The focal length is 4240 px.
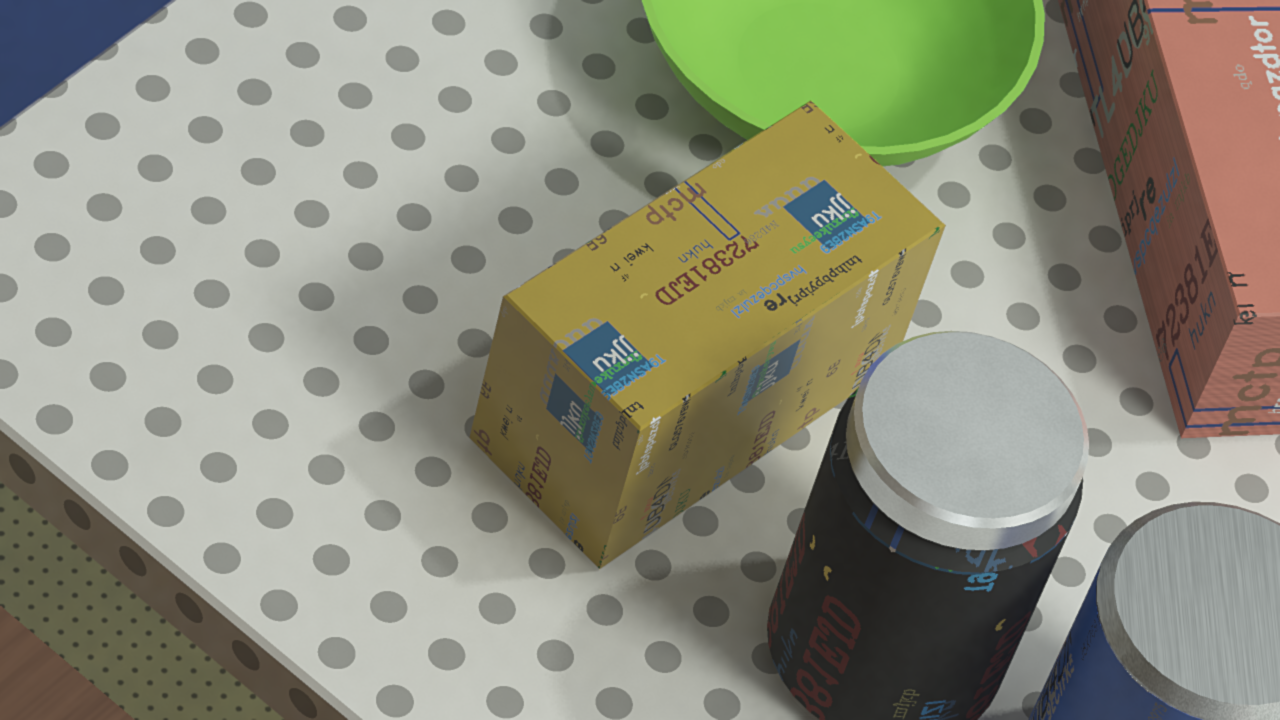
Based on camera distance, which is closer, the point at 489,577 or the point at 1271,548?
the point at 1271,548

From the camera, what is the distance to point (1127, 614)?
46.26 inches

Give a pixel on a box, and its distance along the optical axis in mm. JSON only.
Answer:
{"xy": [701, 331], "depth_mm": 1252}

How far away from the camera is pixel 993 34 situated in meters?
1.412

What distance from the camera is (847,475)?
3.920 ft

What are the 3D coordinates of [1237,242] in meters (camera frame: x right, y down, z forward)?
(0.186, -0.037, 1.319)

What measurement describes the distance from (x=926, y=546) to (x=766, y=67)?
27.5 cm

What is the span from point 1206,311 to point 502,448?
22.6 centimetres

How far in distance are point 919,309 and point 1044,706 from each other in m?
0.183

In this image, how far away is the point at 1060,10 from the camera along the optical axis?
1.455 metres

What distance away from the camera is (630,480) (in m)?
1.251

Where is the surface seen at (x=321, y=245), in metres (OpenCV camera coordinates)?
(-0.101, -0.036, 1.342)

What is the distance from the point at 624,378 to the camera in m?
1.238

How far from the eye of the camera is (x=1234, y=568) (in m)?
1.190

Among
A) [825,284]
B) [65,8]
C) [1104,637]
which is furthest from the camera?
[65,8]

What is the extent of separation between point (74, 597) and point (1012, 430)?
3.177 ft

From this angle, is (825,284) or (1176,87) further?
(1176,87)

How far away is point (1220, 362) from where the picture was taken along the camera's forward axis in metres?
1.321
